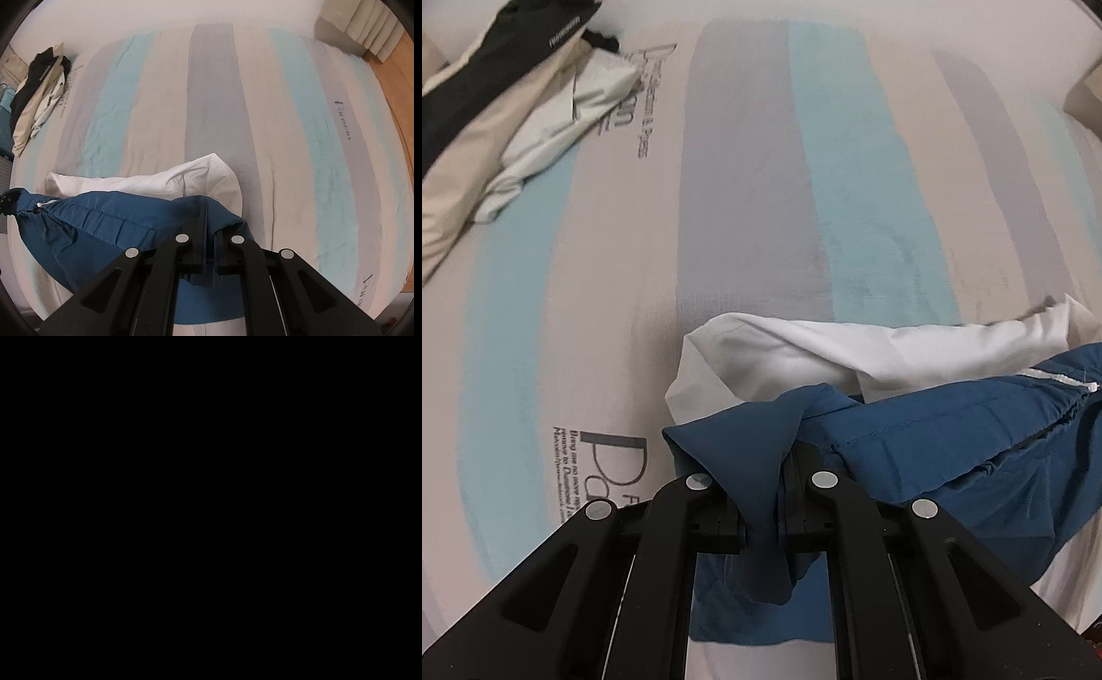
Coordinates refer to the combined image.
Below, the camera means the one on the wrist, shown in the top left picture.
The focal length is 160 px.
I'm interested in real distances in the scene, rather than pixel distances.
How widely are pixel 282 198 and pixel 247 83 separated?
28.2 cm

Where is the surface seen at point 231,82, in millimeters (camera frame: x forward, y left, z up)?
(353, -54, 214)

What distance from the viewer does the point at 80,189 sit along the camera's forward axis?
0.267 m

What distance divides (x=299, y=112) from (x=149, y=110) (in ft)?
1.182

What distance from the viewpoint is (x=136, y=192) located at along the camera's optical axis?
25.4 centimetres

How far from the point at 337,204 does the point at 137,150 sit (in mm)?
450

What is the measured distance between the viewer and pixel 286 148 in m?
0.309

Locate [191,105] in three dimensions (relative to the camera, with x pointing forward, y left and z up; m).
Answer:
(0.337, 0.041, 0.143)

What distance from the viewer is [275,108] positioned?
0.335 meters

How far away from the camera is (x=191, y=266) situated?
0.066 metres

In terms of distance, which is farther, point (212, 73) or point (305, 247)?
point (212, 73)

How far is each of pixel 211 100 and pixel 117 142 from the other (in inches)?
9.21

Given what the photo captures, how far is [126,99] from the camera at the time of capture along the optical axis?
343 mm

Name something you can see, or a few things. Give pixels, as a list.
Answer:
- blue garment (109,228)
- white garment (160,181)

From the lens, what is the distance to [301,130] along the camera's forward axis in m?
0.320

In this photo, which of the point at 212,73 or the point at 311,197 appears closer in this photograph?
the point at 311,197

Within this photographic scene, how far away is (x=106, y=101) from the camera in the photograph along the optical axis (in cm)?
35.0
